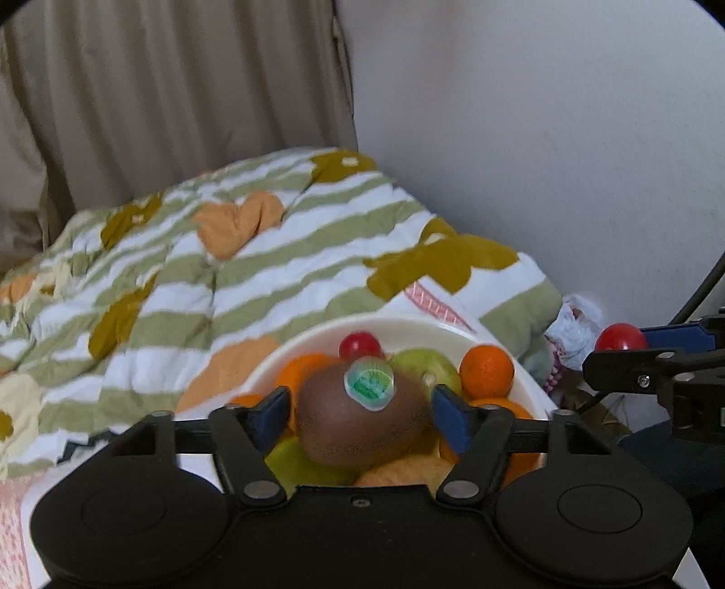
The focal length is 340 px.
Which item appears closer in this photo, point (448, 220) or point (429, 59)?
point (429, 59)

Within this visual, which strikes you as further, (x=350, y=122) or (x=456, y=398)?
(x=350, y=122)

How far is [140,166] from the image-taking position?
941mm

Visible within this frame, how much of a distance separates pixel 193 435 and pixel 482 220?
834mm

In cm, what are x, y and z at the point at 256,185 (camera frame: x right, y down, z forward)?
(-29.3, -36.0, 85.8)

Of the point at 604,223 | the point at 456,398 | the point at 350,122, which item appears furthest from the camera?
the point at 350,122

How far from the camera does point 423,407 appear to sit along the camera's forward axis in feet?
0.49

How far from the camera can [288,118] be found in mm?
1124

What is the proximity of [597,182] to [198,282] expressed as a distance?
0.75 metres

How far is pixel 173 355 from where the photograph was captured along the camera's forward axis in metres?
0.46

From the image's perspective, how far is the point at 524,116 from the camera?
52.5 cm

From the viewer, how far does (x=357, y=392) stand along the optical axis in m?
0.14

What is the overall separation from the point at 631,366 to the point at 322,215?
2.256 ft

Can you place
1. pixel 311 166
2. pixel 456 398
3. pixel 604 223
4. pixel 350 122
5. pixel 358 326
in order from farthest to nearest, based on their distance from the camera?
pixel 350 122
pixel 311 166
pixel 604 223
pixel 358 326
pixel 456 398

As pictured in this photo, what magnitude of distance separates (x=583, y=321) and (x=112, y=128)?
4.826ft

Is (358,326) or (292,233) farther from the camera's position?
(292,233)

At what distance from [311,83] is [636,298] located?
4.004 feet

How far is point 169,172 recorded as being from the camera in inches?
40.00

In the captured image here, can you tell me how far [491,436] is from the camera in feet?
0.28

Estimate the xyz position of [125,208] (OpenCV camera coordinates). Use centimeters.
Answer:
(-76.5, -34.8, 85.7)

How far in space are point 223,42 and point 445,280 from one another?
1.08 meters

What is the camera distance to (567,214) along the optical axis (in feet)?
1.82

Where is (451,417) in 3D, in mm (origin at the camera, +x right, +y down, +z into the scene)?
(33, 37, 115)
